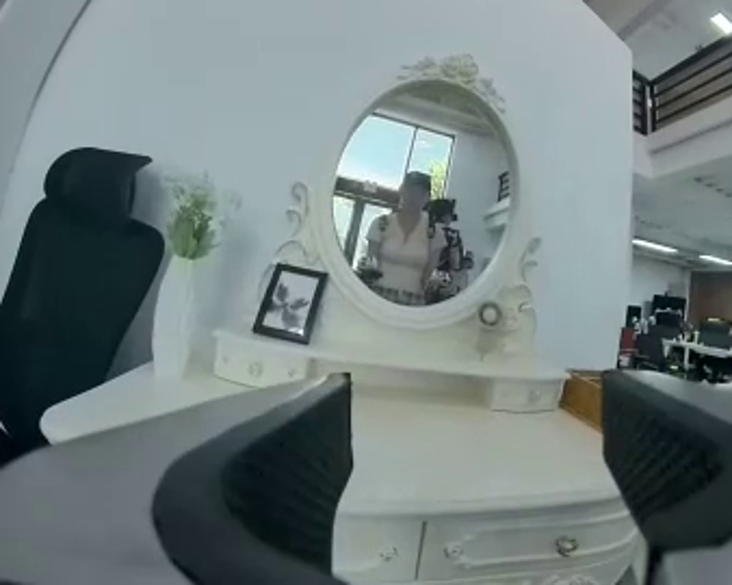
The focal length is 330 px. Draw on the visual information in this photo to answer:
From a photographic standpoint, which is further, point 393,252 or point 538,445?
point 393,252

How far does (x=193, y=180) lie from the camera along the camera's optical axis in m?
0.524

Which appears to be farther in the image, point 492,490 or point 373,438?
point 373,438

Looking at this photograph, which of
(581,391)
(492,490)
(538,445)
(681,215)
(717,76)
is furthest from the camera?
(681,215)

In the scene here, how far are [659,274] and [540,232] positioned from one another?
480.0 cm

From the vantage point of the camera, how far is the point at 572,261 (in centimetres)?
78.4

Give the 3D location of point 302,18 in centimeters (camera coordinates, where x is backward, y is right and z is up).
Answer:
(-73.2, -23.2, 71.5)

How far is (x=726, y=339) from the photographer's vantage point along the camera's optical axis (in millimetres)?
2945

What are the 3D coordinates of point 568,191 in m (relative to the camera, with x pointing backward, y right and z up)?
(-0.766, 0.560, 0.271)

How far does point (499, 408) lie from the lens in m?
0.679

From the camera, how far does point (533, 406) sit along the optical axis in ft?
2.189

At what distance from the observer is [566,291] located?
0.787 metres

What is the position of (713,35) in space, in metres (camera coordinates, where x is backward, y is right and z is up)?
(-1.974, 4.914, 3.675)

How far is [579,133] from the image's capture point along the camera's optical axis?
2.478ft

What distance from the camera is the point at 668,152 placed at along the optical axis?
76.33 inches

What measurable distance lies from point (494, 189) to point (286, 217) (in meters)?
0.529

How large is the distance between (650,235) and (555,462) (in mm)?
4613

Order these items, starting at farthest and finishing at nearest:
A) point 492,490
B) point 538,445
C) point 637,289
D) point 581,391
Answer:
point 637,289
point 581,391
point 538,445
point 492,490

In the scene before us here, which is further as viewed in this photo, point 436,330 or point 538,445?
point 436,330

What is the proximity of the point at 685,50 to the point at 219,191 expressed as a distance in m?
6.487

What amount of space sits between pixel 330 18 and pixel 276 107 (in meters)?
0.298

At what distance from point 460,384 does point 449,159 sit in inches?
21.93

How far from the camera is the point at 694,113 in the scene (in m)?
1.533
